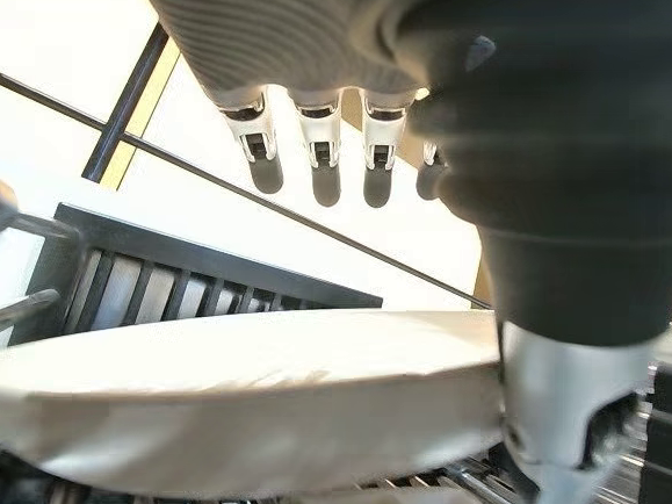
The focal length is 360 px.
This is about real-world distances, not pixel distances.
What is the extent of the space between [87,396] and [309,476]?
53 millimetres

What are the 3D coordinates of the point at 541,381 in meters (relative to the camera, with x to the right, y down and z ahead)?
(0.042, 0.026, 0.073)

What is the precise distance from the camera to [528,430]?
78 millimetres

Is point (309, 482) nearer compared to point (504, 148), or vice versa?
point (504, 148)

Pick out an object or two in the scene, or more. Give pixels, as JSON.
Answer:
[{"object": "plate", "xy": [251, 389]}]

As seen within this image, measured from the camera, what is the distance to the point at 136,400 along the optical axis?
0.079 meters

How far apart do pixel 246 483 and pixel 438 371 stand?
0.052m

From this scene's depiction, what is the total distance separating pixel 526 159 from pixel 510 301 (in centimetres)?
2.9

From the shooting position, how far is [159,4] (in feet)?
0.234

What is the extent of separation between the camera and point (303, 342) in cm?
13.2

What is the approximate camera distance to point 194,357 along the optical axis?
0.117 m

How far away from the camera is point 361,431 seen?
0.271 ft

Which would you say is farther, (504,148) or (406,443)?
(406,443)

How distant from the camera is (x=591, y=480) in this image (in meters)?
0.075

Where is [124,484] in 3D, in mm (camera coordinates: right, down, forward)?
(-49, 54, 83)

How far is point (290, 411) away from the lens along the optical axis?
8.0cm

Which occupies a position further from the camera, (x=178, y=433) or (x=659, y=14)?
(x=178, y=433)

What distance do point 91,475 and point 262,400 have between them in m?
0.045
